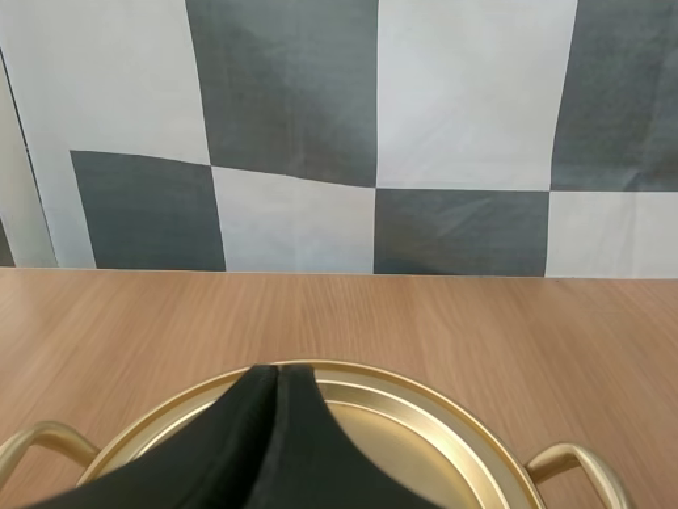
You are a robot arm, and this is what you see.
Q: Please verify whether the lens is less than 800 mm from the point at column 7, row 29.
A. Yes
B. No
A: A
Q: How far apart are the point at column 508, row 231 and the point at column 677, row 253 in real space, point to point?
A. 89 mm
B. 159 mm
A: B
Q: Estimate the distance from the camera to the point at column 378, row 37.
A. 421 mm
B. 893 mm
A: A
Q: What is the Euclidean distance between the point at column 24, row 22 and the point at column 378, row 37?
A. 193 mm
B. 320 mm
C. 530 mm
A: B
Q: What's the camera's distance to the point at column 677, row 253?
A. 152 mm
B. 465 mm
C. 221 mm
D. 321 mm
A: B
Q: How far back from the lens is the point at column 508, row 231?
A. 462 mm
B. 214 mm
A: A
